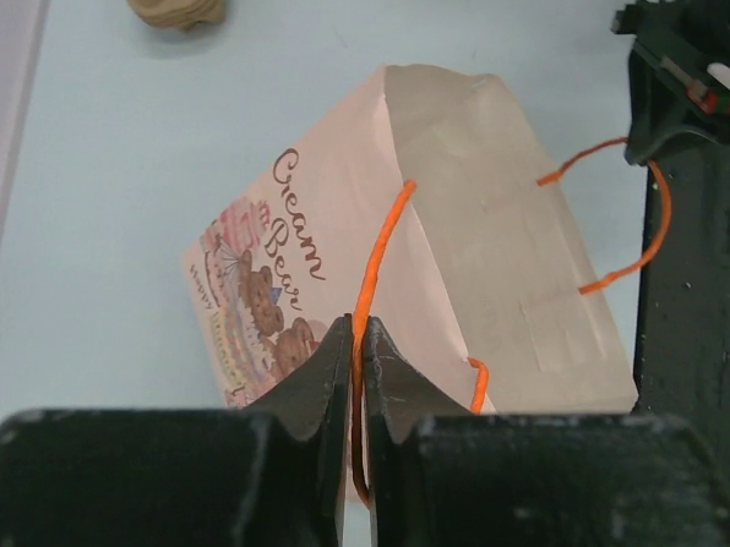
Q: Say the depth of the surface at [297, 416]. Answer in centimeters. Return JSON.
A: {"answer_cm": 8}
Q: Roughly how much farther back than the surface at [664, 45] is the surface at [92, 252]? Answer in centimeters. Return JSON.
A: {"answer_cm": 31}
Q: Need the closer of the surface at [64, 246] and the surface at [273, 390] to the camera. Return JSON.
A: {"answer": "surface at [273, 390]"}
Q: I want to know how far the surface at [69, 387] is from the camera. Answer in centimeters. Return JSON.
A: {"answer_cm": 53}
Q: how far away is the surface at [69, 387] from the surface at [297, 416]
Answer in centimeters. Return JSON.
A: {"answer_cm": 56}
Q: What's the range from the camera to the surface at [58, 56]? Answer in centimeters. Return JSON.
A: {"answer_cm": 60}
